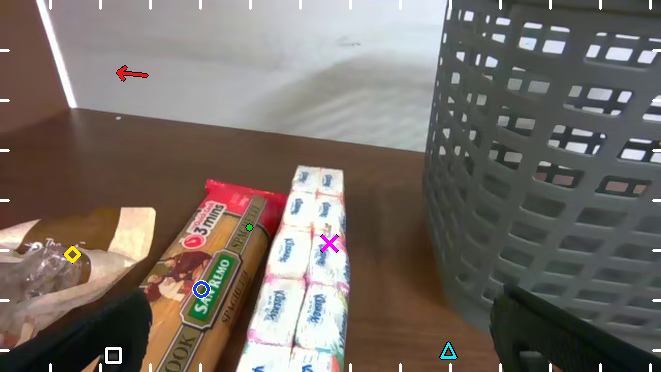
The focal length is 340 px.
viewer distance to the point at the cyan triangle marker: 11 inches
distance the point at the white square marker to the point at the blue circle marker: 8 inches
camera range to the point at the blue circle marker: 10 inches
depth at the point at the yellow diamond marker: 10 inches
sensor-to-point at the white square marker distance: 3 inches
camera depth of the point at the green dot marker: 13 inches
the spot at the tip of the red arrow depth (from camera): 24 inches
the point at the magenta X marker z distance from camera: 10 inches
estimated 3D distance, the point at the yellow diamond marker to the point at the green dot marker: 6 inches
